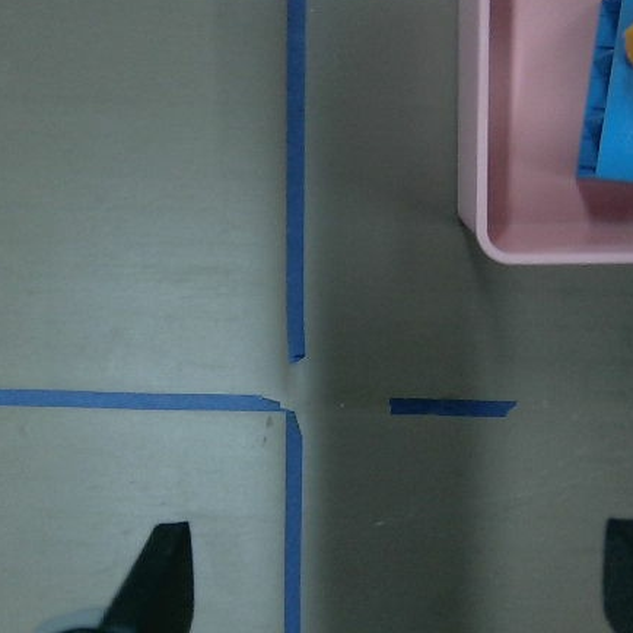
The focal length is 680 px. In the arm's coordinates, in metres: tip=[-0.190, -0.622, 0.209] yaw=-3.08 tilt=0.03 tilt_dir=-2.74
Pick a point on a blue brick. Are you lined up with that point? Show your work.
Blue brick: pixel (629, 130)
Where the gripper would land: (361, 344)
Gap right in the image ≈ 0.135 m
Gap up in the image ≈ 0.114 m
Image right, in the arm's axes = (cos(yaw), sin(yaw)) = (cos(-3.08), sin(-3.08)) = (-0.998, -0.062)
Image up, in the arm's axes = (-sin(yaw), cos(yaw)) = (0.062, -0.998)
Move = gap right × image right + gap up × image up = 0.135 × (-0.998, -0.062) + 0.114 × (0.062, -0.998) = (-0.128, -0.122) m
New position = tip + move = (-0.190, -0.622) + (-0.128, -0.122) = (-0.318, -0.744) m
Length of the move = √((-0.128)² + (-0.122)²) = 0.177 m
Lined up (within 0.02 m)? 0.177 ≥ 0.02, so no
